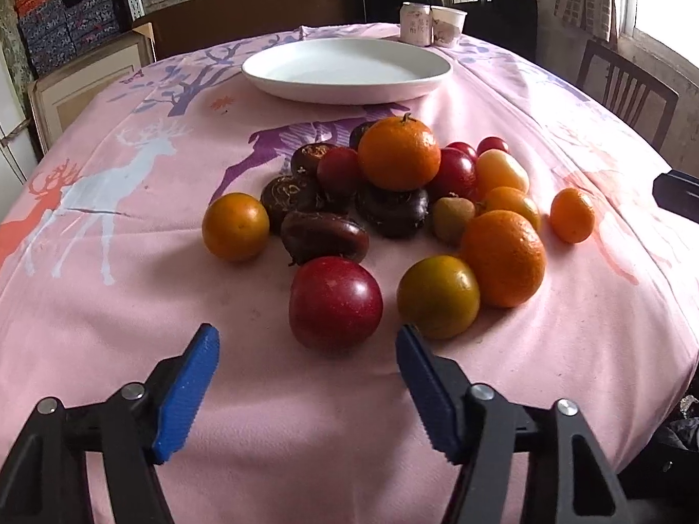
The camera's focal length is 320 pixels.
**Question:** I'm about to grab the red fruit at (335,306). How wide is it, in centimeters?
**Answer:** I'd say 3.7 cm.

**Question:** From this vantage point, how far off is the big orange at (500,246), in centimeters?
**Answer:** I'd say 11.8 cm.

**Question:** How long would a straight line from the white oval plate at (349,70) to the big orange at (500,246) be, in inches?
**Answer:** Somewhere around 14.0 in.

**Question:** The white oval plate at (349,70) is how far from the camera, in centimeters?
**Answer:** The white oval plate at (349,70) sits about 37.7 cm away.

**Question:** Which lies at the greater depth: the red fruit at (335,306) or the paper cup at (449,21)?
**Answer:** The paper cup, by depth.

